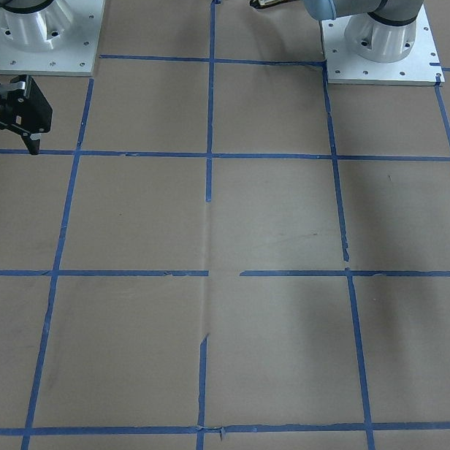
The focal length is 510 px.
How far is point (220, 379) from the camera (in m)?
0.768
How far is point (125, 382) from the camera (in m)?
0.762
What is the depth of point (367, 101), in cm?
104.9
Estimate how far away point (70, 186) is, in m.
0.925
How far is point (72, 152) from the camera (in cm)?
95.7
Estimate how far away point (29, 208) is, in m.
0.900
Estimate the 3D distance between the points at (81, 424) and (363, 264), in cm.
50.4
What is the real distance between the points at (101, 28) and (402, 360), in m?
0.904
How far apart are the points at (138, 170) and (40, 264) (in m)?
0.237
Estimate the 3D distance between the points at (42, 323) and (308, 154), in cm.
55.5
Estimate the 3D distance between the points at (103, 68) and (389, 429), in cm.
85.6
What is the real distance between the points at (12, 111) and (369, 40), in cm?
78.7
